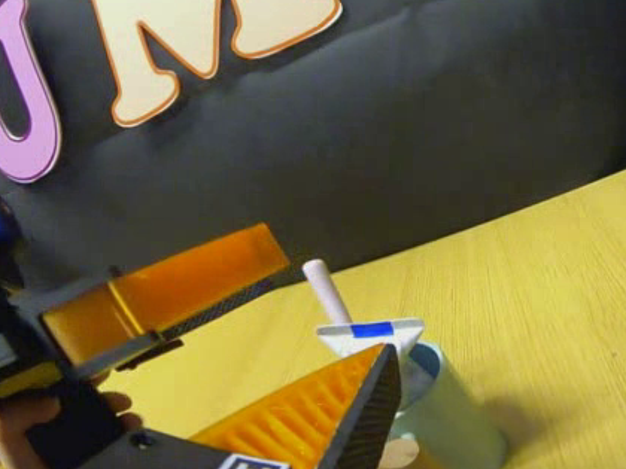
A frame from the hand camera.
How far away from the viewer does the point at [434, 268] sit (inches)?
Roughly 22.3 inches.

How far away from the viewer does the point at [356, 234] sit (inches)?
Roughly 25.4 inches.

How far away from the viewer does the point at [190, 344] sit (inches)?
Roughly 26.5 inches.

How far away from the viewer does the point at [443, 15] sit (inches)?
Roughly 19.4 inches.

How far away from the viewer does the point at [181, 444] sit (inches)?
Roughly 3.9 inches.

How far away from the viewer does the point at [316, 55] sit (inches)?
Roughly 21.5 inches.

